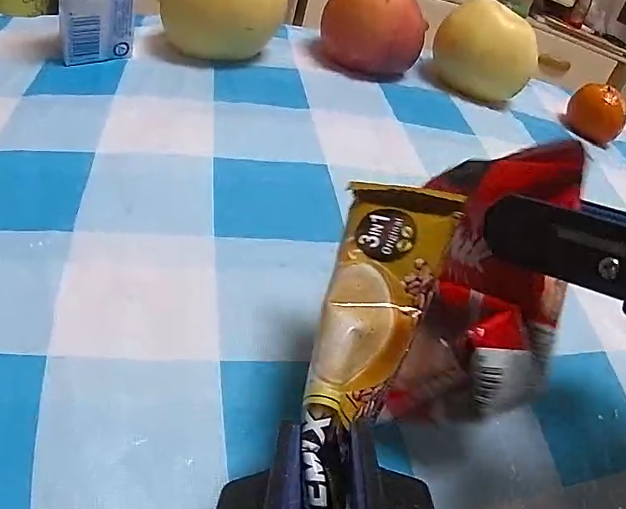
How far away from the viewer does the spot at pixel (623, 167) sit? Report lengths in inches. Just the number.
14.4
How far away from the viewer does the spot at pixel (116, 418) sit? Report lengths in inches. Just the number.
5.4
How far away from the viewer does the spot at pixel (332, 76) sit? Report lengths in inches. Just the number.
13.2
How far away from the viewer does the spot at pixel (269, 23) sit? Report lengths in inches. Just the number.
12.0
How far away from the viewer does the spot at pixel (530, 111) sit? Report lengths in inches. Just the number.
15.3
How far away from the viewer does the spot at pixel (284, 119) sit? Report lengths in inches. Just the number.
11.0
